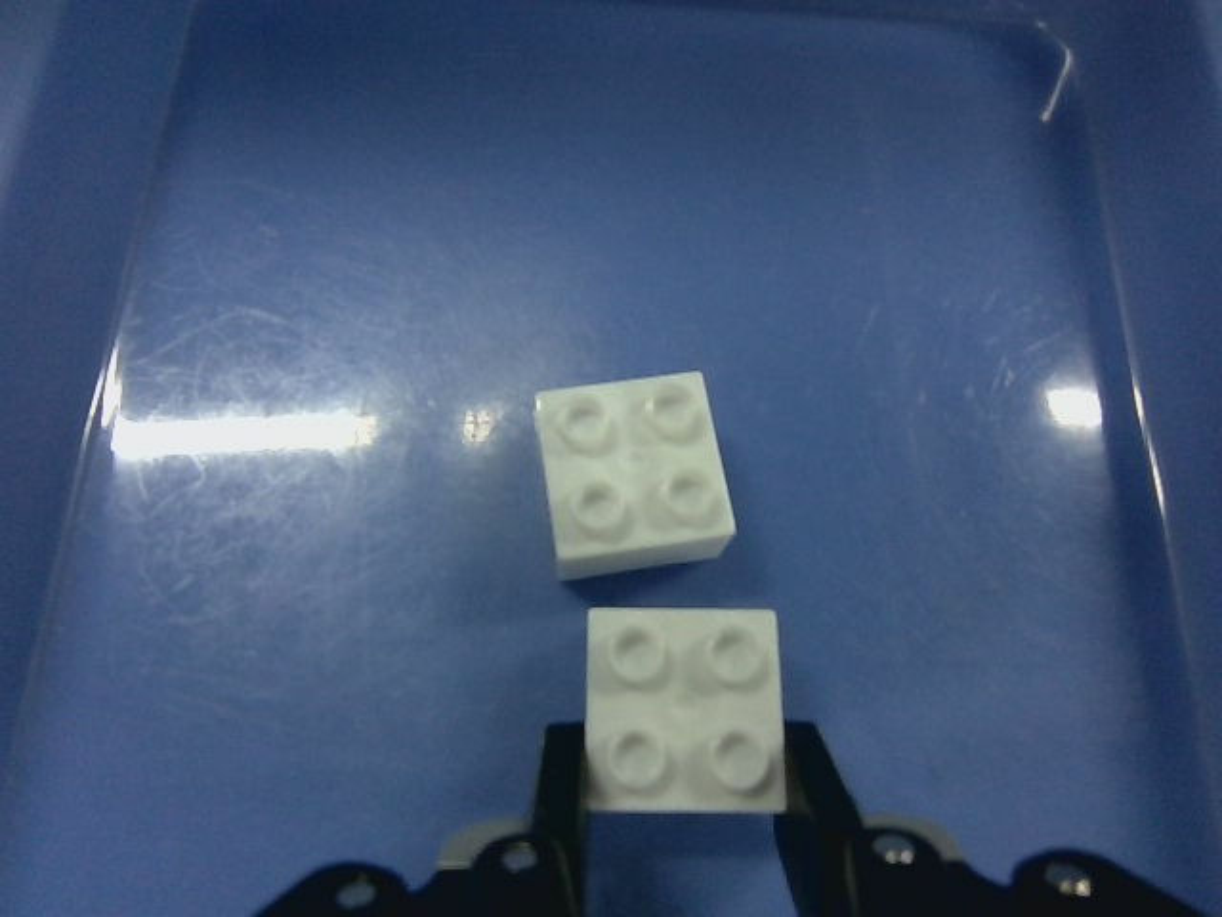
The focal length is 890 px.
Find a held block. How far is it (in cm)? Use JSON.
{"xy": [686, 711], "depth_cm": 14.3}
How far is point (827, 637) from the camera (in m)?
0.171
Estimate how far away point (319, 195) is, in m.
0.197
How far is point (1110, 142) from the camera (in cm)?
20.6
